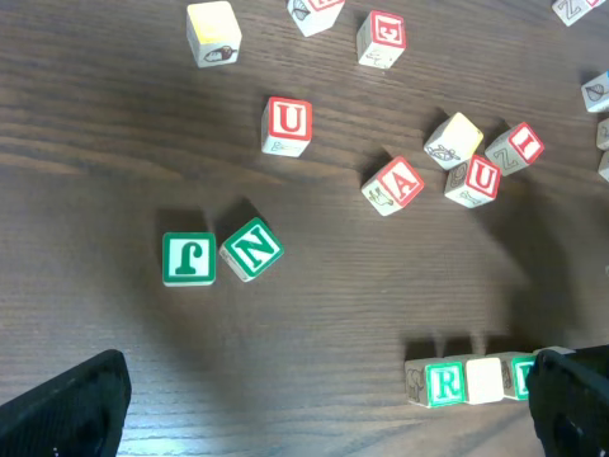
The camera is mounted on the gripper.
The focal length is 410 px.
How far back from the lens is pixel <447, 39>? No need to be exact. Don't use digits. fifteen inches
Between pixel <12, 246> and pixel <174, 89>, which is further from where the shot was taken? pixel <174, 89>
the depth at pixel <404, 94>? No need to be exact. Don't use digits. fourteen inches
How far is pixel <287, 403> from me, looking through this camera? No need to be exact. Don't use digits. eleven inches
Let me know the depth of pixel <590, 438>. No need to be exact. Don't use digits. three inches
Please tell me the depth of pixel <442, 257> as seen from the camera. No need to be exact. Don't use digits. thirteen inches
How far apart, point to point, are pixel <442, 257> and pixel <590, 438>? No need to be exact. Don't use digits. eleven inches
